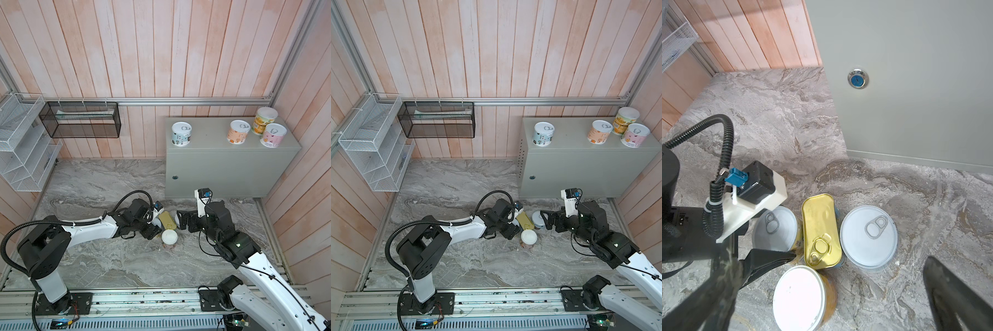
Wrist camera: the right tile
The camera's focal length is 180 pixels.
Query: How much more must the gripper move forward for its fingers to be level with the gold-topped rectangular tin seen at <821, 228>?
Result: ~14.4 centimetres
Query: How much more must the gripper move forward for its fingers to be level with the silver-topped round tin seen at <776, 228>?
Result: ~15.0 centimetres
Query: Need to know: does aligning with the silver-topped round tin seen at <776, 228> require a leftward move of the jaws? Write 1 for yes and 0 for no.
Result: 1
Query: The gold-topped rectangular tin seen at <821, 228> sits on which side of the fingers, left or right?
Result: left
